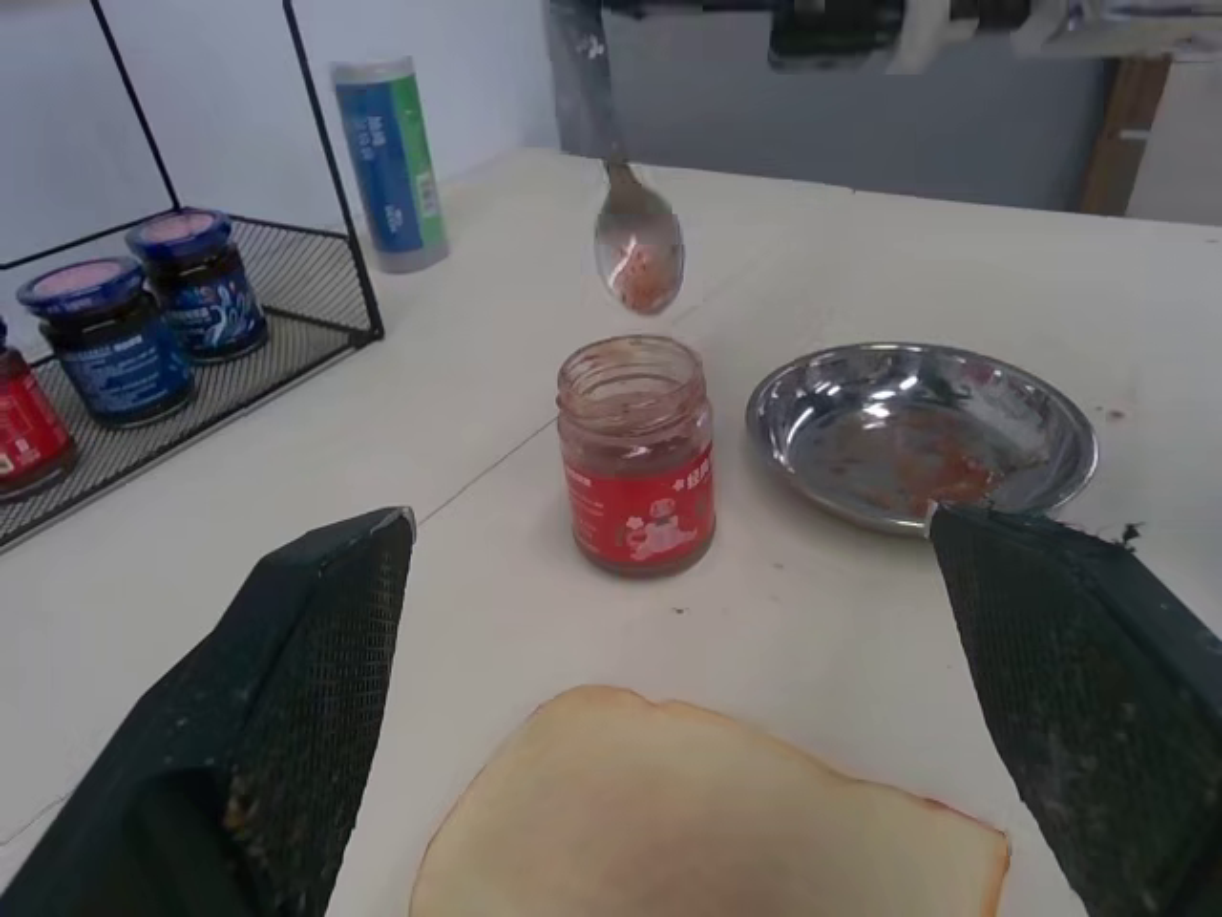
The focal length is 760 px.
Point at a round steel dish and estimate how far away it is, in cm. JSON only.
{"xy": [884, 430], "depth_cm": 34.7}
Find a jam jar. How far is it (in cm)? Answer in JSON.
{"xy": [634, 405], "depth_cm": 25.4}
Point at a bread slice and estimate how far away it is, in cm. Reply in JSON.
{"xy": [621, 807], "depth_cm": 21.0}
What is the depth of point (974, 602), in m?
0.09
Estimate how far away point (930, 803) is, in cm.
20.6
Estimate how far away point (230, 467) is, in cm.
38.5
